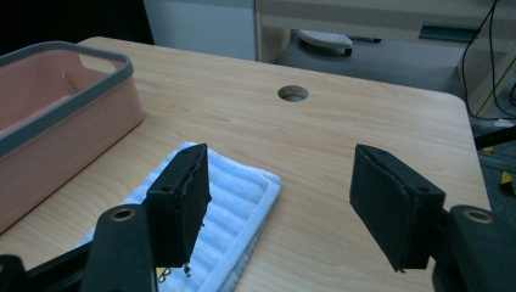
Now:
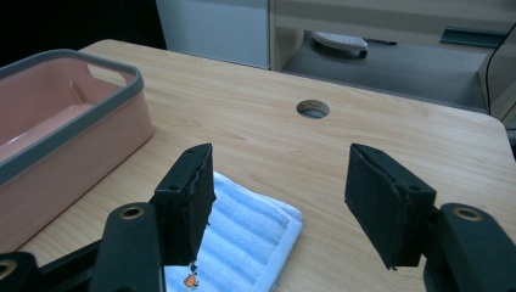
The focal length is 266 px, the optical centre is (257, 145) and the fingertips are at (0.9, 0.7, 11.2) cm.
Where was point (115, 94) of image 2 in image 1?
[104, 78]
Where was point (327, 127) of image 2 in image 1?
[306, 108]
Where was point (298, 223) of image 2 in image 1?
[277, 186]
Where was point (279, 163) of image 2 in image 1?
[261, 140]
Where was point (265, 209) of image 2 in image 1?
[247, 175]
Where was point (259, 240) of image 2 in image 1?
[241, 201]
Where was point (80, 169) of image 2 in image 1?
[76, 147]
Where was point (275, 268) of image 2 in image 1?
[256, 223]
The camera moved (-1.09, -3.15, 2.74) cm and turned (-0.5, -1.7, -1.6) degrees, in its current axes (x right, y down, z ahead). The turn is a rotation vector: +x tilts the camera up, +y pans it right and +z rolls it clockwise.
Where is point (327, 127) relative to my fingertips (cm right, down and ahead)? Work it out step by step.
Match in image 1: (306, 108)
Lens distortion: small
With the camera's turn undone = (306, 108) rotated by (0.5, 1.7, 1.6) degrees = (315, 107)
Shift in y = 107 - 127 = -20 px
Pixels from centre = 107 - 145 = -38 px
Depth = (focal length * move down - pixels from centre * move ahead) / shift = (266 * (-3.15) - (-38) * 2.74) / (-20) = (-837.9 - (-104.12)) / (-20) = -733.78 / (-20) = 36.7 cm
Right of the camera: about 9.8 cm
Down from the camera: about -2.6 cm
Offset = (right, down, depth) - fingertips = (9.8, -2.6, 36.7) - (0.9, 0.7, 11.2) = (8.9, -3.3, 25.5) cm
Between the fingers? no
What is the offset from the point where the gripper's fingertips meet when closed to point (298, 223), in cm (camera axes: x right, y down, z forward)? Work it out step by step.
Match in image 1: (277, 186)
Lens distortion: small
With the camera's turn undone = (277, 186) rotated by (0.5, 1.7, 1.6) degrees = (284, 184)
Shift in y = 184 - 223 = -39 px
Pixels from centre = 184 - 145 = 39 px
Depth = (focal length * move down - pixels from centre * move ahead) / shift = (266 * (-3.15) - 39 * 2.74) / (-39) = (-837.9 - 106.86) / (-39) = -944.76 / (-39) = 24.2 cm
Right of the camera = (x - centre x) * depth / focal length = (298 - 257) * 24.2 / 266 = 3.7 cm
Down from the camera = (y - centre y) * depth / focal length = (223 - 145) * 24.2 / 266 = 7.1 cm
Offset = (right, down, depth) - fingertips = (3.7, 7.1, 24.2) - (0.9, 0.7, 11.2) = (2.8, 6.4, 13.0) cm
Between the fingers? no
